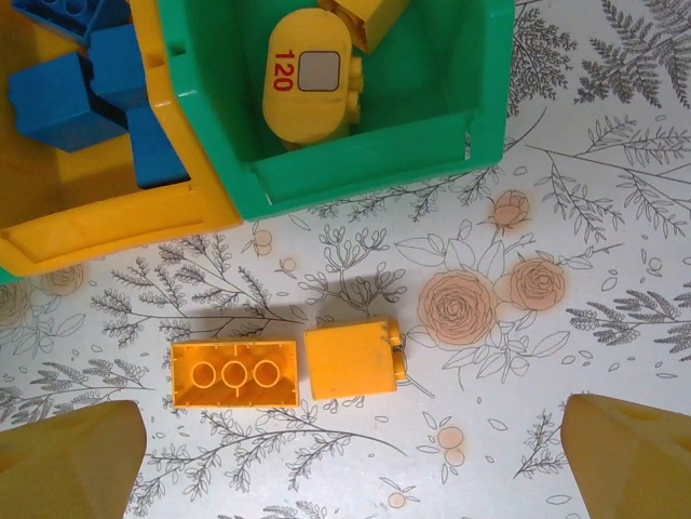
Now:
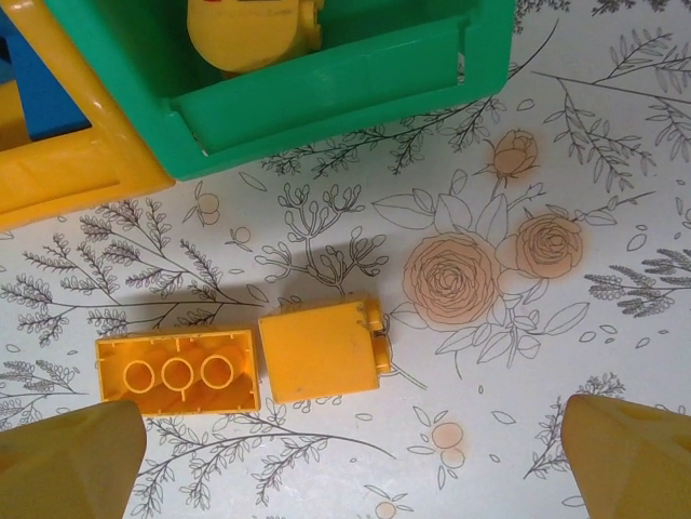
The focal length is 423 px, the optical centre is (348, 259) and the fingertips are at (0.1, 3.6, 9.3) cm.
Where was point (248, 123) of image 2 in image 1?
[306, 182]
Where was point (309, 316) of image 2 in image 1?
[343, 331]
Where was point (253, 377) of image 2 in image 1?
[294, 379]
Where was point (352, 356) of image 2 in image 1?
[376, 365]
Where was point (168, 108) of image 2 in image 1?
[249, 170]
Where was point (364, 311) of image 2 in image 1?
[387, 329]
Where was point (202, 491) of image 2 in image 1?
[243, 476]
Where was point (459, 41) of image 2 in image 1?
[466, 129]
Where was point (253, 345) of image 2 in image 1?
[296, 353]
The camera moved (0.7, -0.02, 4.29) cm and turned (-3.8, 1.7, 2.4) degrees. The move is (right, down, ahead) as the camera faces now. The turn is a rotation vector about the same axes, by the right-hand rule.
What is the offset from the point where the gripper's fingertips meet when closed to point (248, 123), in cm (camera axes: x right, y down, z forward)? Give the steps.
Same point in image 1: (306, 182)
Lens distortion: small
With the camera's turn undone = (306, 182) rotated by (3.8, -1.7, -2.4) degrees = (289, 154)
Disparity in x = 289 - 248 = 41 px
Pixels from centre = 289 - 348 = -59 px
Depth = (focal length * move right - pixels from centre * move ahead) / disparity = (423 * 0.7 - (-59) * 4.29) / 41 = (296.1 - (-253.11)) / 41 = 549.21 / 41 = 13.4 cm
Right of the camera = (x - centre x) * depth / focal length = (248 - 348) * 13.4 / 423 = -3.2 cm
Down from the camera = (y - centre y) * depth / focal length = (123 - 259) * 13.4 / 423 = -4.3 cm
Offset = (right, down, depth) - fingertips = (-3.2, -4.3, 13.4) - (0.1, 3.6, 9.3) = (-3.3, -7.9, 4.1) cm
Between the fingers? no
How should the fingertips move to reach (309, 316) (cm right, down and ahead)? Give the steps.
Same point in image 1: (343, 331)
Lens distortion: small
With the camera's turn undone = (343, 331) rotated by (3.8, -1.7, -2.4) degrees = (333, 303)
Disparity in x = 333 - 309 = 24 px
Pixels from centre = 333 - 348 = -15 px
Depth = (focal length * move right - pixels from centre * move ahead) / disparity = (423 * 0.7 - (-15) * 4.29) / 24 = (296.1 - (-64.35)) / 24 = 360.45 / 24 = 15.0 cm
Right of the camera = (x - centre x) * depth / focal length = (309 - 348) * 15.0 / 423 = -1.4 cm
Down from the camera = (y - centre y) * depth / focal length = (316 - 259) * 15.0 / 423 = 2.0 cm
Offset = (right, down, depth) - fingertips = (-1.4, 2.0, 15.0) - (0.1, 3.6, 9.3) = (-1.5, -1.6, 5.7) cm
Between the fingers? no
